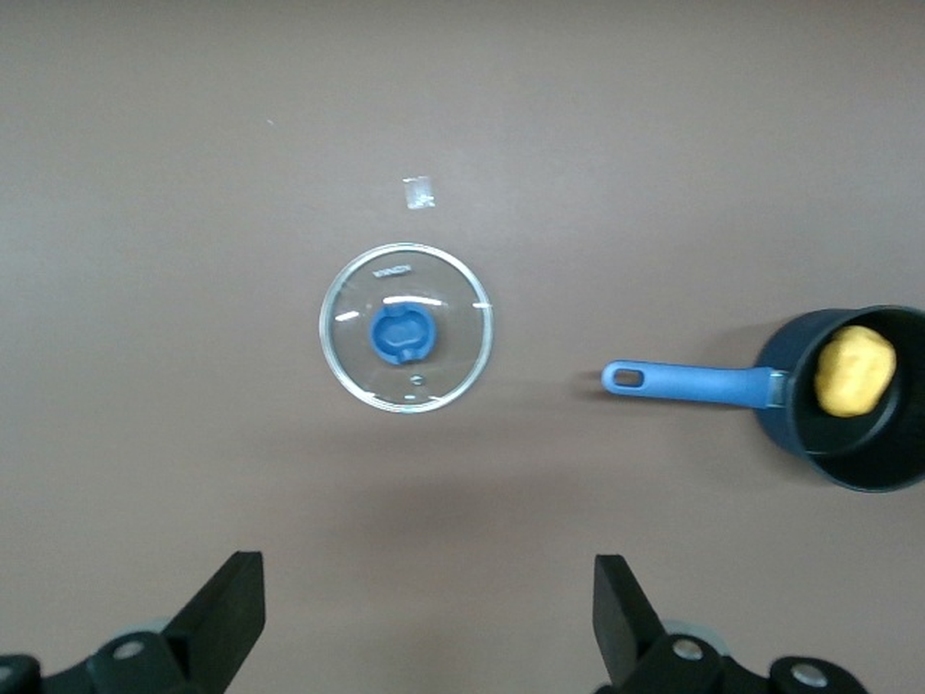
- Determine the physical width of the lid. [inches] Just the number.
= 6.9
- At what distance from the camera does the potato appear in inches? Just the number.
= 20.0
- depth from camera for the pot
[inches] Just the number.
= 22.6
